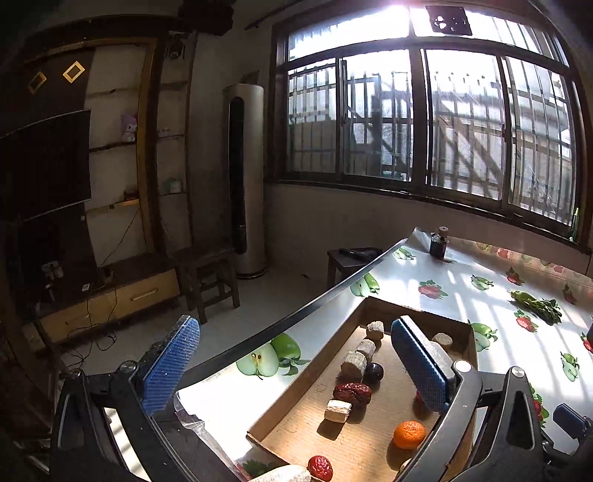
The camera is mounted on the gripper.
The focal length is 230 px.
[request] Estimate the camera's range to the date near (352, 393). Report lengths in mm. Roughly is fine. Tell me briefly.
[reply] I'd say 208 mm.
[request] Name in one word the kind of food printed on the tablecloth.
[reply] Fruit
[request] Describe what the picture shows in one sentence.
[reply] A gripper with two blue-padded fingers is held over a shallow cardboard box of small food items on a covered table, in a dim room with a large barred window.
